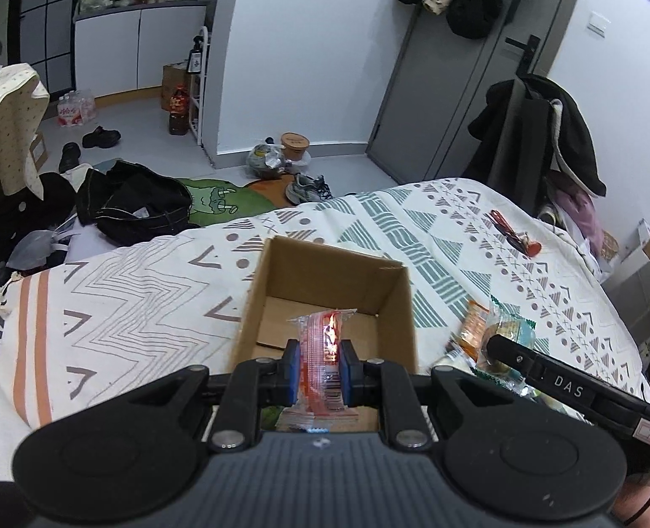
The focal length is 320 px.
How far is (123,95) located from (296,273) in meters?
2.32

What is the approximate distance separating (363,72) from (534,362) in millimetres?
1597

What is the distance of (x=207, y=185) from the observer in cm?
124.0

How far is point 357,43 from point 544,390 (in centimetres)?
155.9

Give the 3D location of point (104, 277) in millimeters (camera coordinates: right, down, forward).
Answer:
(-283, 15, 331)

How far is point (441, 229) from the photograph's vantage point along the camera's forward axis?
577 mm

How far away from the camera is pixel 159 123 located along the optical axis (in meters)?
1.55

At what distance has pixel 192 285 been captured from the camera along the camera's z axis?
1.205ft

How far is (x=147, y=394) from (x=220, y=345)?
0.27 metres

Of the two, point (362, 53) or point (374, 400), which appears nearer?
point (374, 400)

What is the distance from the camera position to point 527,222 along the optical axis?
663 mm

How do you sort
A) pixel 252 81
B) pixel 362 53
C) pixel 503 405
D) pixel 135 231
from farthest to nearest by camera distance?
1. pixel 362 53
2. pixel 252 81
3. pixel 135 231
4. pixel 503 405

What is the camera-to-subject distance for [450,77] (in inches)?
47.15

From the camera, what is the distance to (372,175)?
1.65 m

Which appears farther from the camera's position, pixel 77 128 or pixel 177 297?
pixel 77 128

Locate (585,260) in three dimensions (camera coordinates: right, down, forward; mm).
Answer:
(668, -14, 597)

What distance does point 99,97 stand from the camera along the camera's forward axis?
1.59 meters
